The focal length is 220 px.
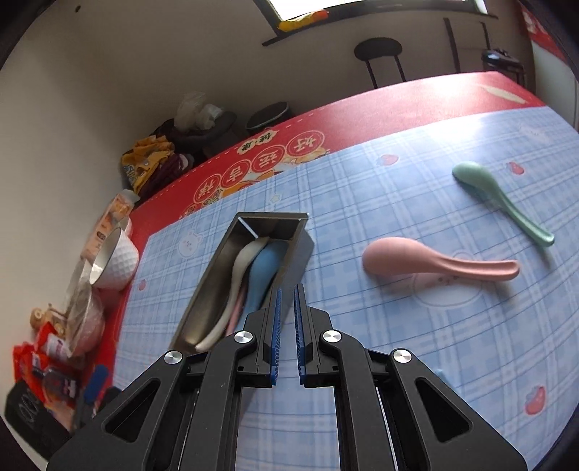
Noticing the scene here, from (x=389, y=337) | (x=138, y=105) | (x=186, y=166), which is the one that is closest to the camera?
(x=389, y=337)

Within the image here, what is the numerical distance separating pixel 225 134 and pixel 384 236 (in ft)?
3.59

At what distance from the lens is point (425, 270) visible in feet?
0.50

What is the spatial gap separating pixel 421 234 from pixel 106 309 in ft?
1.99

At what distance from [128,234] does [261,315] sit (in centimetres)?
57.1

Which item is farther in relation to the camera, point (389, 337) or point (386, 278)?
point (386, 278)

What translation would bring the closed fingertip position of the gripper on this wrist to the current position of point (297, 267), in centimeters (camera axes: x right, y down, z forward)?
(1.0, -1.2, 7.3)

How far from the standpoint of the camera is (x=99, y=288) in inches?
14.03

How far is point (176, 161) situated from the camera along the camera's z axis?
748 millimetres

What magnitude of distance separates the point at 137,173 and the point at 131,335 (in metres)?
0.71

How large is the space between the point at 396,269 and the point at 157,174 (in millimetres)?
822

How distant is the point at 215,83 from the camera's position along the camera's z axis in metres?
0.91

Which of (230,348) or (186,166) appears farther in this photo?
(186,166)

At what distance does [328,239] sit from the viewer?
228 mm

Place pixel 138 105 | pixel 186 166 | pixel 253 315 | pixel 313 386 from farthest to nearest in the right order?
1. pixel 138 105
2. pixel 186 166
3. pixel 253 315
4. pixel 313 386

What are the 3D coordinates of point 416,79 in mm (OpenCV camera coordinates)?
(721, -888, 828)

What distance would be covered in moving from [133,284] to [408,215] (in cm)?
47.9

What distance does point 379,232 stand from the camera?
20.3 cm

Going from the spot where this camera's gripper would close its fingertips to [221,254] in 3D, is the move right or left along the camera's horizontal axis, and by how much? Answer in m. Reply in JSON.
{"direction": "left", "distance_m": 0.070}

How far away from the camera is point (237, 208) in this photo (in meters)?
0.34

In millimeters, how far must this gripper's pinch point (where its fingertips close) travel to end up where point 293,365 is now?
80

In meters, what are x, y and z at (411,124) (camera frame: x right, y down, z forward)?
(0.193, -0.177, 0.270)

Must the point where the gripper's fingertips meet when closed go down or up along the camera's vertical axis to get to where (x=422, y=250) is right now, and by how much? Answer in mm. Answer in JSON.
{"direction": "up", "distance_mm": 29}

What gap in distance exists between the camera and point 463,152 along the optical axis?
19.9 cm

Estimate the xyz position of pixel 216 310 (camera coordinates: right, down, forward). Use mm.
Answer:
(-76, 77, 231)

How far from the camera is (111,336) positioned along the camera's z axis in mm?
322

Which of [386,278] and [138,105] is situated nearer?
[386,278]
